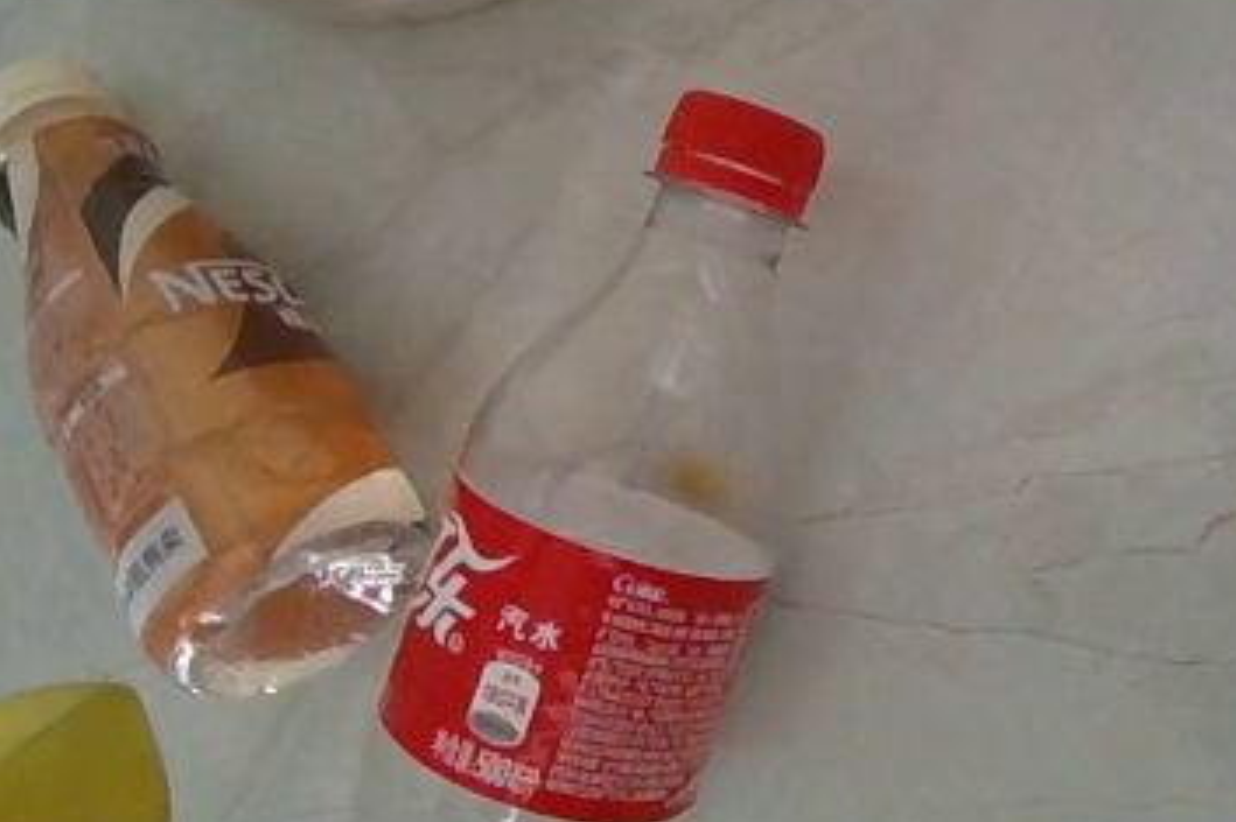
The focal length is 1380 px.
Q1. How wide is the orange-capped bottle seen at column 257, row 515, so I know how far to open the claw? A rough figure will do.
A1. Approximately 6 centimetres

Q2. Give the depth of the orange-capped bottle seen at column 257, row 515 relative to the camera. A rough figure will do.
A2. Approximately 25 centimetres

